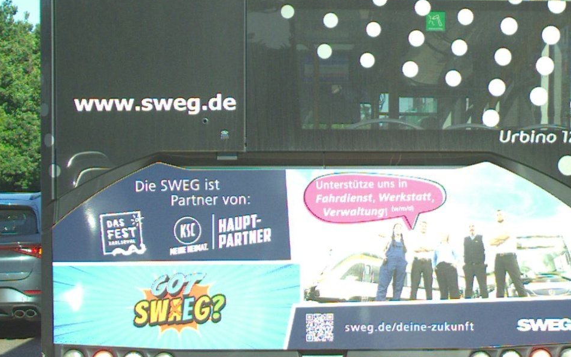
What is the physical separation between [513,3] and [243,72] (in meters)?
1.23

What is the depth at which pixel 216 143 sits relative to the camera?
9.07 metres

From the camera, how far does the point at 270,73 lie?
902cm

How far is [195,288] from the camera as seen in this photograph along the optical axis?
910 cm

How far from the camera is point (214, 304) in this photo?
9071 millimetres

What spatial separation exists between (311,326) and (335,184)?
0.76 metres

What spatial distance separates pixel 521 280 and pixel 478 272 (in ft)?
0.64

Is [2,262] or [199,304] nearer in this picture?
[199,304]

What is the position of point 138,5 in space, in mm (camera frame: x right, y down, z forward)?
(-650, -760, 9110)

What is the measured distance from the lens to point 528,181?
358 inches

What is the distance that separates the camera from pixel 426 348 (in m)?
9.01

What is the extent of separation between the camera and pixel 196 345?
29.8 ft

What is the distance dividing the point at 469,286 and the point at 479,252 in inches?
6.1

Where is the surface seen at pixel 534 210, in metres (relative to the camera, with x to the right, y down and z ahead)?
(1.11, 0.14, 9.08)

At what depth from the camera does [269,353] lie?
9059mm

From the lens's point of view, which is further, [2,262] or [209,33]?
[2,262]

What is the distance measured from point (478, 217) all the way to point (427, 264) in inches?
12.2

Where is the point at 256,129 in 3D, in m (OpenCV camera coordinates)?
(-0.13, -0.22, 9.06)

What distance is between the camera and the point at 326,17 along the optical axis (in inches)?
356

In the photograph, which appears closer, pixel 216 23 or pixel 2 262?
pixel 216 23

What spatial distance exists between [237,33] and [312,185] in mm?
741
